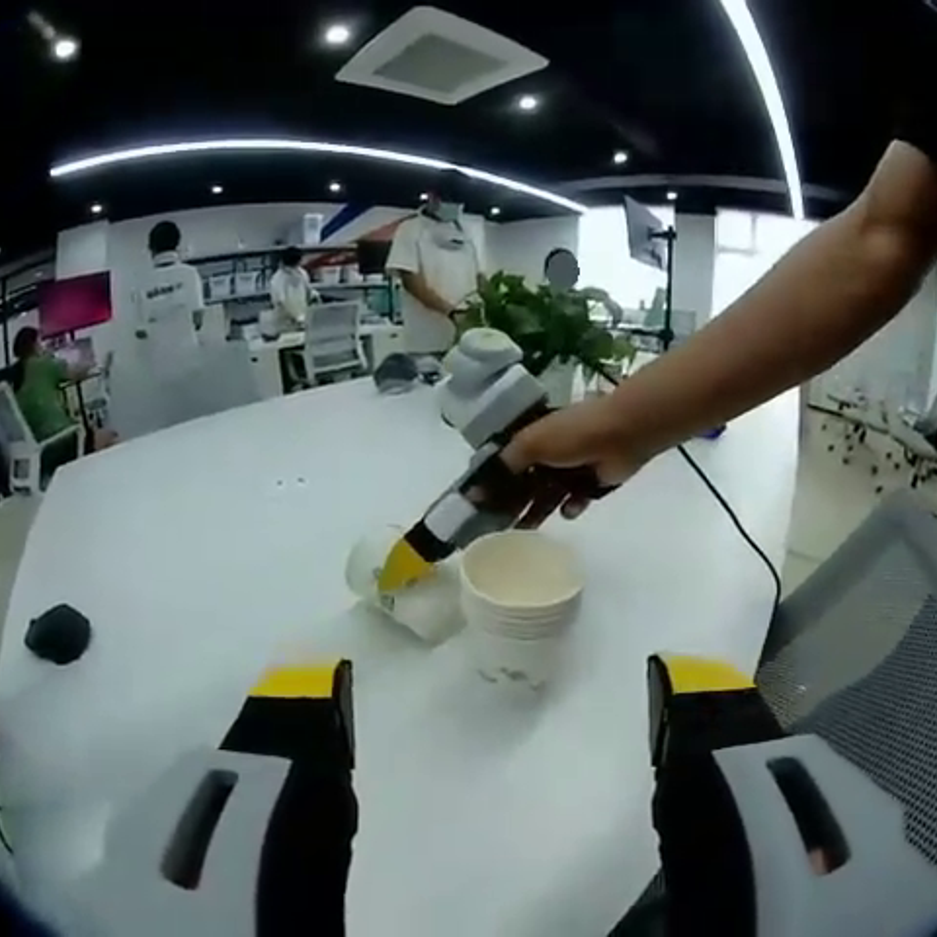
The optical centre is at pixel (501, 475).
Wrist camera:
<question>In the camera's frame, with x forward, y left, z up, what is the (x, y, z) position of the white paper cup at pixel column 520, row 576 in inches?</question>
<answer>(9.7, -0.5, -2.6)</answer>
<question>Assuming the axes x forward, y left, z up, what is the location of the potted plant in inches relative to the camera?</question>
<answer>(31.7, -4.0, 11.8)</answer>
